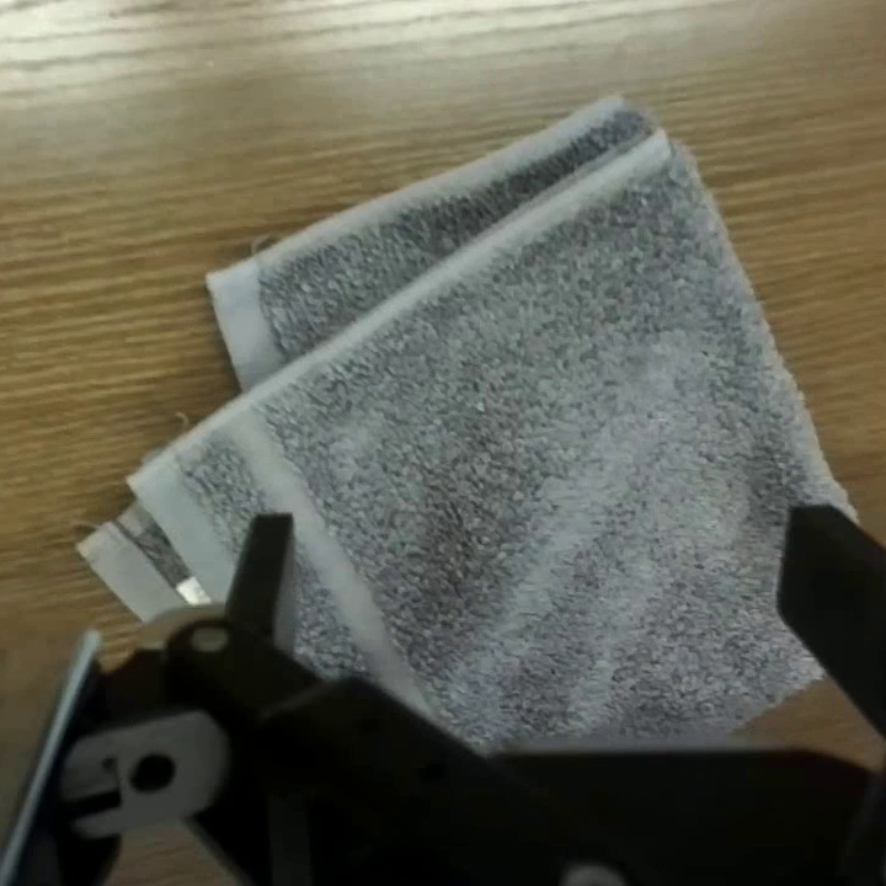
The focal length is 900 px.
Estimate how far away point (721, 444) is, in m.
0.28
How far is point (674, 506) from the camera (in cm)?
28.3
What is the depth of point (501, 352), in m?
0.27
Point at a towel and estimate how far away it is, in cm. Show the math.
Location: (289, 297)
Edge pixels: (222, 335), (610, 97)
Apparent size = √((610 - 222)² + (335 - 97)²) = 455 px
Physical size ≈ 12.9 cm
Depth = focal length · physical size / apparent size = 900 · 12.9 / 455 = 25.5 cm
